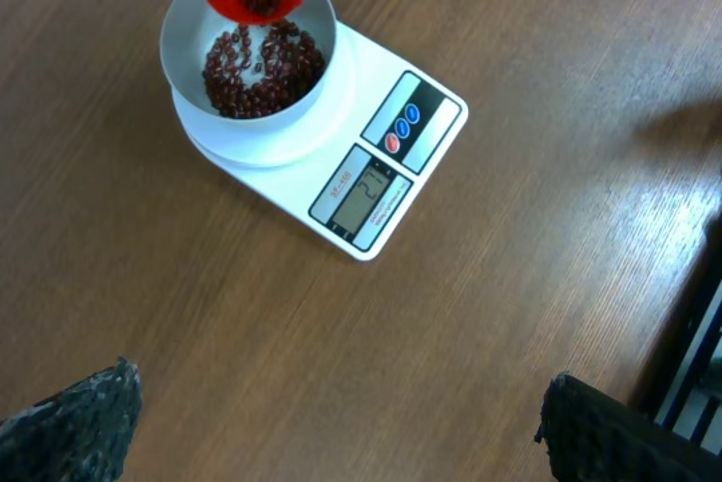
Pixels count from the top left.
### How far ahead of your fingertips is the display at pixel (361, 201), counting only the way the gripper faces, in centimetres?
approx. 24.3 centimeters

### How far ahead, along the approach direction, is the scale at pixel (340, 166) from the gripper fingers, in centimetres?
approx. 25.7 centimeters

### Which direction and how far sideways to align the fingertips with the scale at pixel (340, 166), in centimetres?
left by 0.6 centimeters

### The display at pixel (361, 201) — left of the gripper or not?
no

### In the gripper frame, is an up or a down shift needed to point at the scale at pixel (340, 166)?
down

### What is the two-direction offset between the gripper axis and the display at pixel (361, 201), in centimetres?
right by 1.0 centimeters / down by 4.7 centimeters

